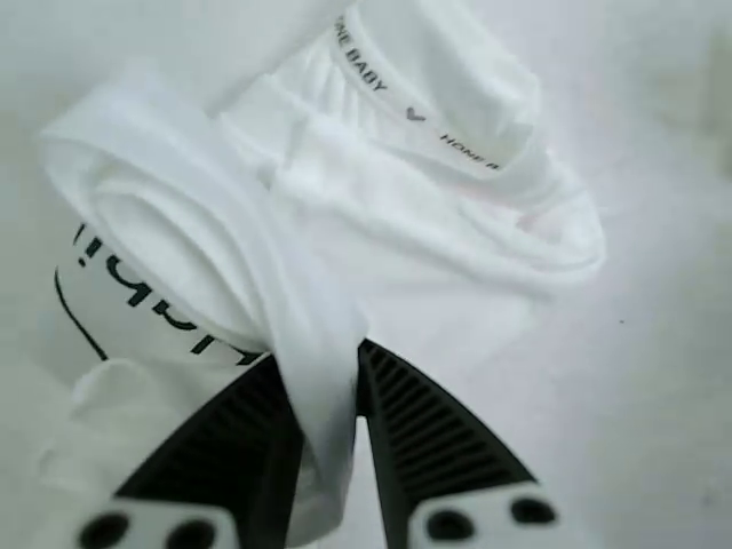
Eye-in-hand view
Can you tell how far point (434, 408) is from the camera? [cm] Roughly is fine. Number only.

12

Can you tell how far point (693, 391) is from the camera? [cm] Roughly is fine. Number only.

20

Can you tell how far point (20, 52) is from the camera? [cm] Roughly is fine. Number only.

17

